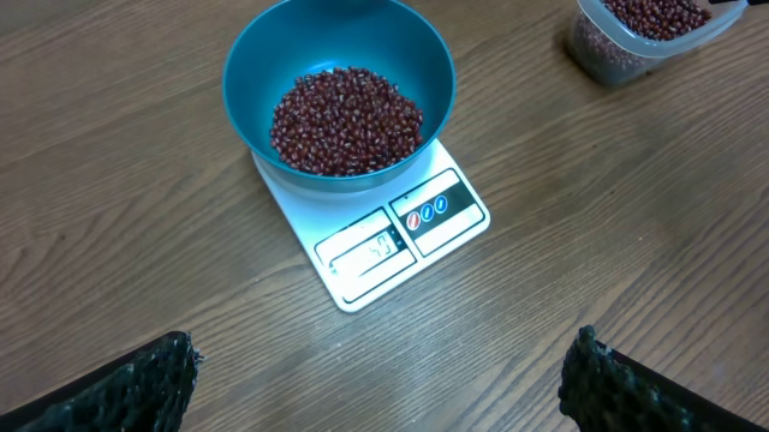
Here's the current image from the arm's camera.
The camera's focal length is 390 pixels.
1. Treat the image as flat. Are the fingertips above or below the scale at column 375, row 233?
below
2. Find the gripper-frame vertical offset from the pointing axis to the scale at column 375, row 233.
84 mm down
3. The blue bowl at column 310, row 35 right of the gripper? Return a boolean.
false
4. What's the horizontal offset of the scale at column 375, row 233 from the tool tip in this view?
9 mm left
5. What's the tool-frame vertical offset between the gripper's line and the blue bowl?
66 mm up
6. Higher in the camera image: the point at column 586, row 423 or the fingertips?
the fingertips
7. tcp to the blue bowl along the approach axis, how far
approximately 296 mm
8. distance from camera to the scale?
approximately 327 mm
